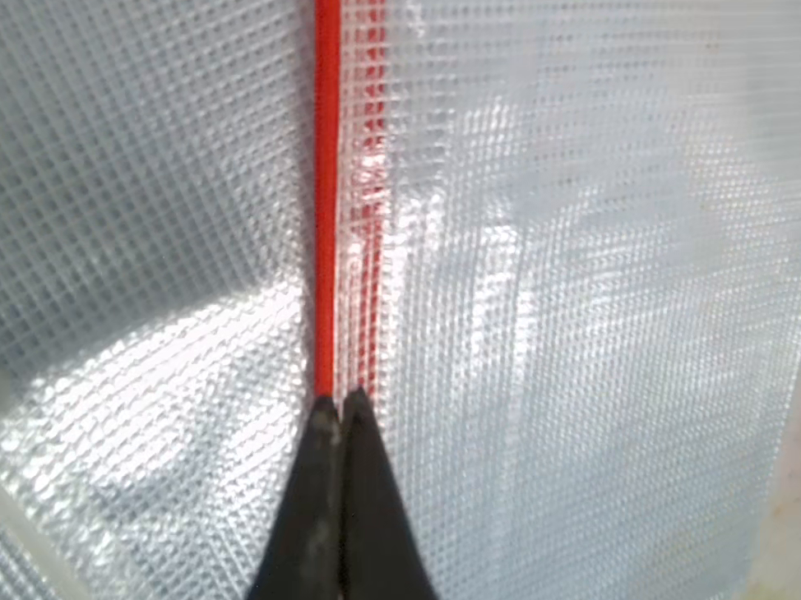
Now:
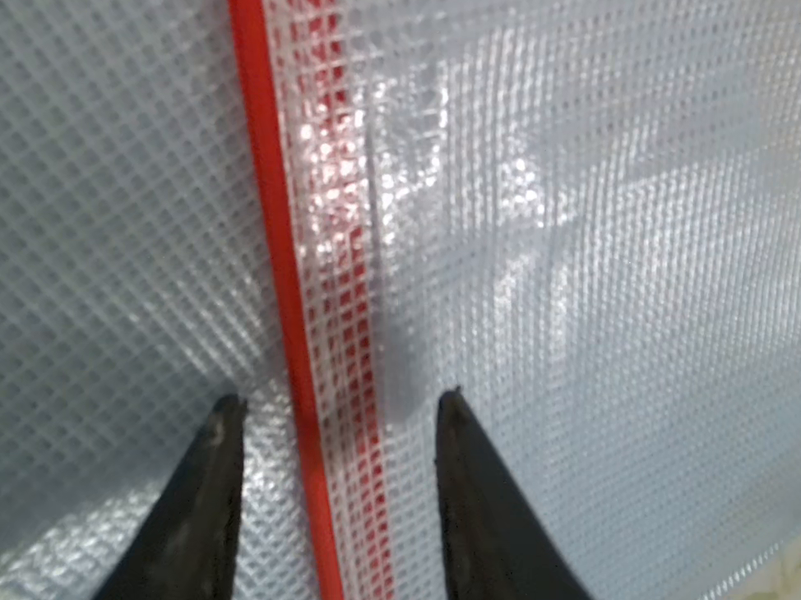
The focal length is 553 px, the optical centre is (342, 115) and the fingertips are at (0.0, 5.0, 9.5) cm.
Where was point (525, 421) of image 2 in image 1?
[490, 420]
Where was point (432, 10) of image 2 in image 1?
[447, 72]
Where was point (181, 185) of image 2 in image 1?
[259, 175]
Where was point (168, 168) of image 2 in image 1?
[253, 161]
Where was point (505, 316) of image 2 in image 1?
[481, 324]
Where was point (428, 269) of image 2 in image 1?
[423, 272]
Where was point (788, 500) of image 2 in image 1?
[716, 554]
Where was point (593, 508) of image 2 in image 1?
[541, 518]
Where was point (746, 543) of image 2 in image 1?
[677, 591]
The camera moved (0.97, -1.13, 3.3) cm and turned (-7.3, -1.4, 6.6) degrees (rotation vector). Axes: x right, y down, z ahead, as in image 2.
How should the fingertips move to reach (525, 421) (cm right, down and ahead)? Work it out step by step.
Match in image 1: (490, 420)
Lens distortion: small
Without the rotation = (490, 420) rotated by (7.3, 1.4, -6.6) degrees = (524, 317)
Shift in y = 317 - 421 = -104 px
Pixels from centre = 317 - 115 = 202 px
Depth = (focal length * move down - pixels from centre * move ahead) / shift = (553 * (-1.13) - 202 * 3.3) / (-104) = (-624.89 - 666.6) / (-104) = -1291.49 / (-104) = 12.4 cm
Right of the camera: about 4.1 cm
Down from the camera: about 6.4 cm
Offset = (right, down, depth) - fingertips = (4.1, 6.4, 12.4) - (0.0, 5.0, 9.5) = (4.1, 1.4, 2.9) cm
Between the fingers? no
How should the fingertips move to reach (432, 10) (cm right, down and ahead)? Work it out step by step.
Match in image 1: (447, 72)
Lens distortion: small
Without the rotation = (447, 72) rotated by (7.3, 1.4, -6.6) degrees = (453, -13)
Shift in y = -13 - 10 = -23 px
Pixels from centre = -13 - 115 = -128 px
Depth = (focal length * move down - pixels from centre * move ahead) / shift = (553 * (-1.13) - (-128) * 3.3) / (-23) = (-624.89 - (-422.4)) / (-23) = -202.49 / (-23) = 8.8 cm
Right of the camera = (x - centre x) * depth / focal length = (432 - 342) * 8.8 / 553 = 1.4 cm
Down from the camera = (y - centre y) * depth / focal length = (10 - 115) * 8.8 / 553 = -1.7 cm
Offset = (right, down, depth) - fingertips = (1.4, -1.7, 8.8) - (0.0, 5.0, 9.5) = (1.4, -6.7, -0.7) cm
Between the fingers? no
